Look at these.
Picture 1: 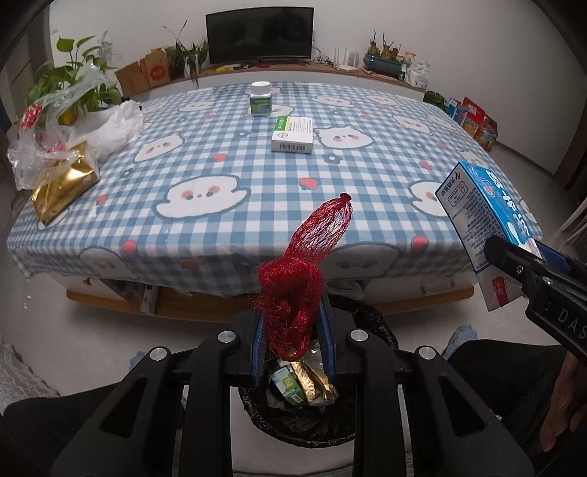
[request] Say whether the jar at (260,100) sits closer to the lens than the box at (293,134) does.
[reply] no
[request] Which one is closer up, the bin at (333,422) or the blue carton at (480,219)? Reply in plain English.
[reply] From the camera's viewpoint, the closer of the bin at (333,422) and the blue carton at (480,219) is the blue carton.
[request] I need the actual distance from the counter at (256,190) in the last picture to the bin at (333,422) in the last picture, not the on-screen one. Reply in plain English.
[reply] The estimated distance from the bin at (333,422) in the last picture to the counter at (256,190) in the last picture is 44.1 centimetres.
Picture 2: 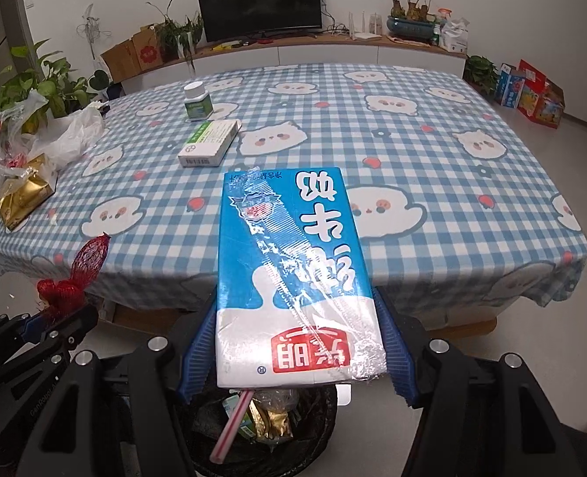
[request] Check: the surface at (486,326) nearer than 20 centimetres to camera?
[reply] no
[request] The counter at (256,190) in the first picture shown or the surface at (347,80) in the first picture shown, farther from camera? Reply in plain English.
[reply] Between the surface at (347,80) in the first picture shown and the counter at (256,190) in the first picture shown, the one that lies farther from the camera is the surface at (347,80) in the first picture shown.
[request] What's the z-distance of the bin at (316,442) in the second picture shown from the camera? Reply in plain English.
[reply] The z-distance from the camera to the bin at (316,442) in the second picture shown is 30.4 centimetres.
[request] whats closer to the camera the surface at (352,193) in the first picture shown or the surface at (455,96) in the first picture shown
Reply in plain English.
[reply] The nearer to the camera, of the surface at (352,193) in the first picture shown and the surface at (455,96) in the first picture shown, is the surface at (352,193) in the first picture shown.
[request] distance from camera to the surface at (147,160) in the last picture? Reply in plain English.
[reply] The surface at (147,160) in the last picture has a depth from the camera of 39.1 centimetres.
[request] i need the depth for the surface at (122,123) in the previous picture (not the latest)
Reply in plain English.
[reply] The distance between the camera and the surface at (122,123) in the previous picture (not the latest) comes out to 36.4 centimetres.
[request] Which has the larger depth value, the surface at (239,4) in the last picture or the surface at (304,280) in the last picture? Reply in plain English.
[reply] Looking at the surface at (239,4) in the last picture and the surface at (304,280) in the last picture, the one further back is the surface at (239,4) in the last picture.
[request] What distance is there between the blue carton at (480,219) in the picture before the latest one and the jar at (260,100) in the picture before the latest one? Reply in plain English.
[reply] The straight-line distance between the blue carton at (480,219) in the picture before the latest one and the jar at (260,100) in the picture before the latest one is 41.1 centimetres.
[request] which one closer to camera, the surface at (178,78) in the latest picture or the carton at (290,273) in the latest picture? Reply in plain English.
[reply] Looking at the surface at (178,78) in the latest picture and the carton at (290,273) in the latest picture, the camera sits closer to the carton at (290,273) in the latest picture.
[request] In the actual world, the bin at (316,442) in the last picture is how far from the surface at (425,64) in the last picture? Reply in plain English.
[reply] Straight-line distance, the bin at (316,442) in the last picture to the surface at (425,64) in the last picture: 176.4 centimetres.
